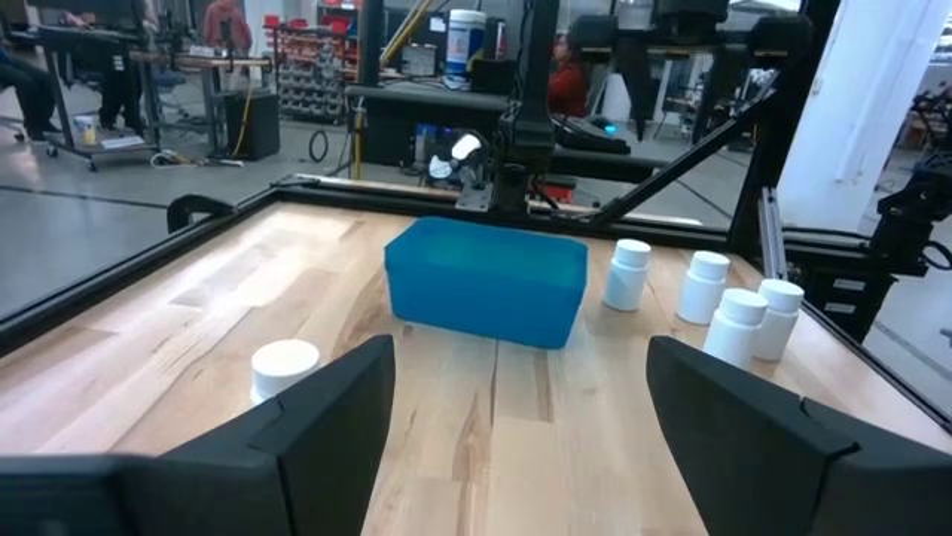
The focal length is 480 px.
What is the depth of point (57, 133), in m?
3.37
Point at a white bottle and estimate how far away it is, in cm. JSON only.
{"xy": [632, 252], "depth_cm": 53.3}
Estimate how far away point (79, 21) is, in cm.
317.2
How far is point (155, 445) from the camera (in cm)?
31.4
